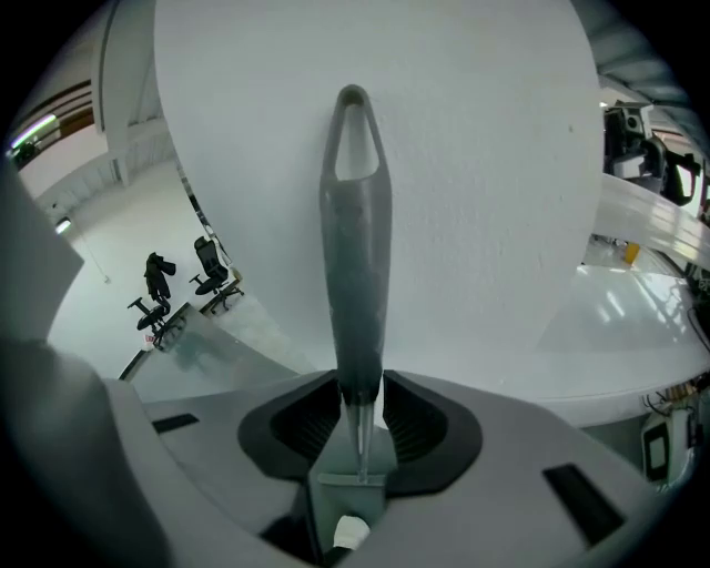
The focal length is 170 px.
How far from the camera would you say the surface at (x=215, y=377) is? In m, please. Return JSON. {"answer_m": 0.827}
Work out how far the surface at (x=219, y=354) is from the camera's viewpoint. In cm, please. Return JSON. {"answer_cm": 100.1}
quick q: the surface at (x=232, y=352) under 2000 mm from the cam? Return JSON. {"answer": true}
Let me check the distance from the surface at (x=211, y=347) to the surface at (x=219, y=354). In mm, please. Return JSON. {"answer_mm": 184}
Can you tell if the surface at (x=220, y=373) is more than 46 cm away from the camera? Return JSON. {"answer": true}
